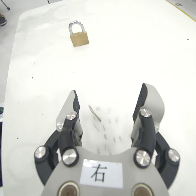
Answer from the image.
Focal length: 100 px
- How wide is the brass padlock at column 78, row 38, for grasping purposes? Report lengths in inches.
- around 1.7 inches
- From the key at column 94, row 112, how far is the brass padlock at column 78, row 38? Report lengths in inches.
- around 7.8 inches
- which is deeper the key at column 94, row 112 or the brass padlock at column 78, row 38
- the brass padlock
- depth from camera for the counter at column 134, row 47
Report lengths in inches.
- around 10.3 inches
